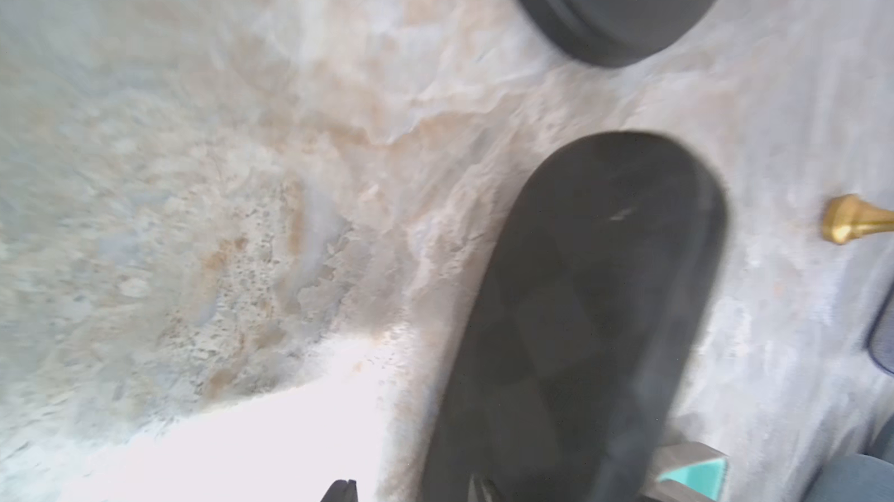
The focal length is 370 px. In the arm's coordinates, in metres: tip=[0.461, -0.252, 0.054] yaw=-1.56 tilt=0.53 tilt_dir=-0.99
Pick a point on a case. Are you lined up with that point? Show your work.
Case: at (579, 334)
Spot straight below the gripper: (370, 426)
Offset right in the picture ~ 0.045 m
Offset up in the picture ~ 0.036 m
Picture right, in the arm's axes = (cos(yaw), sin(yaw)) = (cos(-1.56), sin(-1.56)) = (0.011, -1.000)
Picture up, in the arm's axes = (-sin(yaw), cos(yaw)) = (1.000, 0.011)
Move = offset right * picture right + offset up * picture up = 0.045 * (0.011, -1.000) + 0.036 * (1.000, 0.011) = (0.036, -0.045) m
Target = tip + move = (0.461, -0.252) + (0.036, -0.045) = (0.497, -0.297) m
Length of the move = sqrt(0.036**2 + (-0.045)**2) = 0.058 m
Lined up (within 0.02 m)? 0.058 >= 0.02, so no
